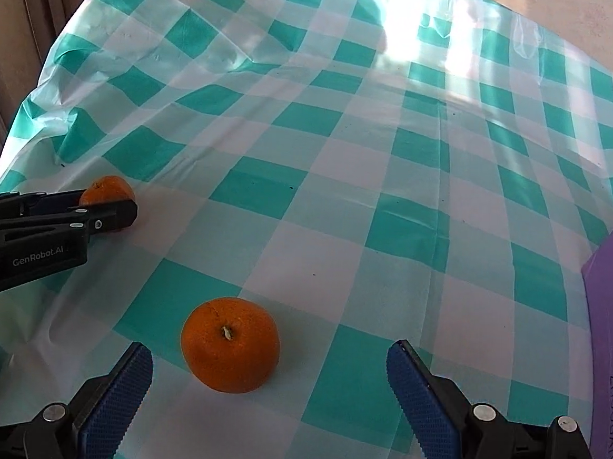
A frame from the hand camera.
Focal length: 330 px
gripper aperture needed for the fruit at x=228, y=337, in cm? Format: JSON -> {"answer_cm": 4.3}
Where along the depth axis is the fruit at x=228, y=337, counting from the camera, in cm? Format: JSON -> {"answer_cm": 12.7}
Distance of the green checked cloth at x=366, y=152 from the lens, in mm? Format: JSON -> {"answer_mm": 262}
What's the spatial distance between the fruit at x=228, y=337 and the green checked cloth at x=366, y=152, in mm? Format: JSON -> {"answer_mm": 210}
